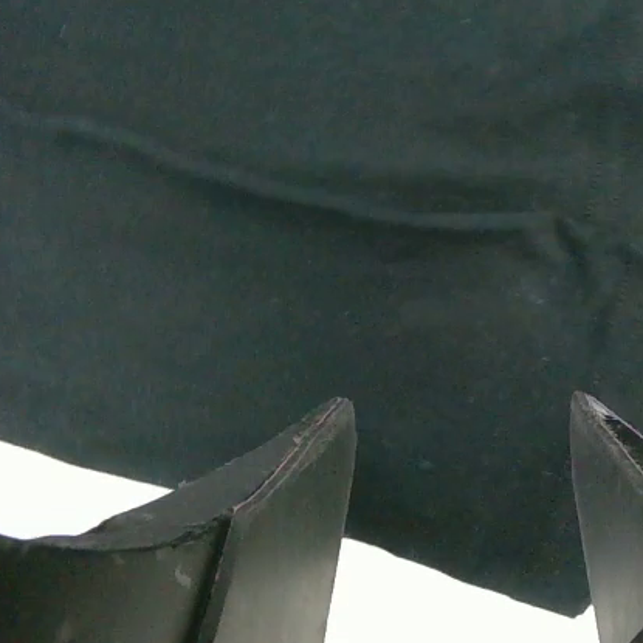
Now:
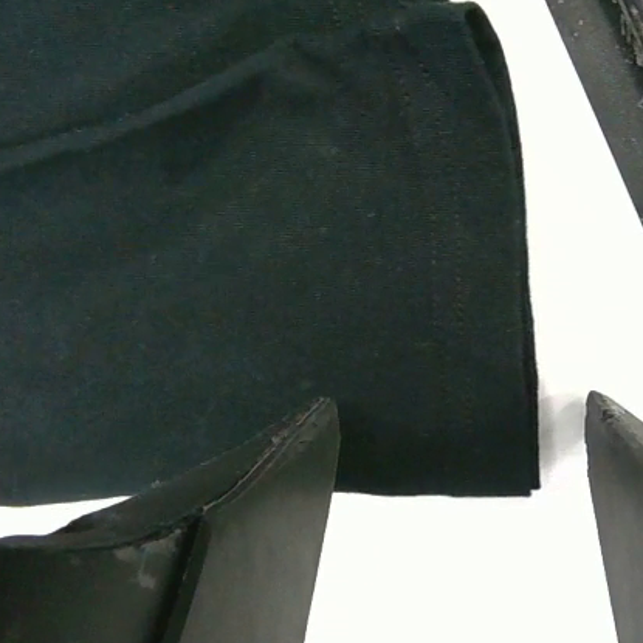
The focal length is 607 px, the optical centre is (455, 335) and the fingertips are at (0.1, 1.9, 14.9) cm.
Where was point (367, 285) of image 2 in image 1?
[519, 410]
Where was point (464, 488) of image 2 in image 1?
[527, 596]
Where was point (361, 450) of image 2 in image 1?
[452, 534]
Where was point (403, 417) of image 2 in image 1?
[502, 522]
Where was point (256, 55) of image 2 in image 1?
[527, 213]
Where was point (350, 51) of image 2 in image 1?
[600, 249]
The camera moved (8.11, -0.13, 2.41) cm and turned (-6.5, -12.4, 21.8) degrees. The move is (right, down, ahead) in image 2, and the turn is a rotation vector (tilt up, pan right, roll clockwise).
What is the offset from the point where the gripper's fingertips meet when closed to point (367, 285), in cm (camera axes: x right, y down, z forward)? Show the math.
In image 1: (519, 410)
Lens distortion: small
Without the rotation = (519, 410) rotated by (6.5, 12.4, -21.8) degrees = (665, 288)
Shift in x = 665 - 367 = 298 px
Pixels from centre = 665 - 455 = 210 px
Depth = (focal length * move right - pixels from centre * move ahead) / shift = (607 * 8.11 - 210 * 2.41) / 298 = (4922.77 - 506.1) / 298 = 4416.67 / 298 = 14.8 cm
Right of the camera = (x - centre x) * depth / focal length = (367 - 455) * 14.8 / 607 = -2.1 cm
Down from the camera = (y - centre y) * depth / focal length = (285 - 335) * 14.8 / 607 = -1.2 cm
From the fingertips = (right, down, depth) - fingertips = (-2.1, -1.2, 14.8) - (0.1, 1.9, 14.9) = (-2.2, -3.1, -0.1) cm
If I closed now, would that point be between the fingertips? no
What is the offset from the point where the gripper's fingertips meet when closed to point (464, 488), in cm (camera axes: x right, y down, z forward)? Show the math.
In image 1: (527, 596)
Lens distortion: small
Without the rotation = (527, 596) rotated by (6.5, 12.4, -21.8) degrees = (741, 463)
Shift in x = 741 - 464 = 277 px
Pixels from centre = 741 - 455 = 286 px
Depth = (focal length * move right - pixels from centre * move ahead) / shift = (607 * 8.11 - 286 * 2.41) / 277 = (4922.77 - 689.26) / 277 = 4233.51 / 277 = 15.3 cm
Right of the camera = (x - centre x) * depth / focal length = (464 - 455) * 15.3 / 607 = 0.2 cm
Down from the camera = (y - centre y) * depth / focal length = (488 - 335) * 15.3 / 607 = 3.9 cm
From the fingertips = (right, down, depth) - fingertips = (0.2, 3.9, 15.3) - (0.1, 1.9, 14.9) = (0.1, 2.0, 0.4) cm
If I closed now, would that point be between the fingertips? maybe
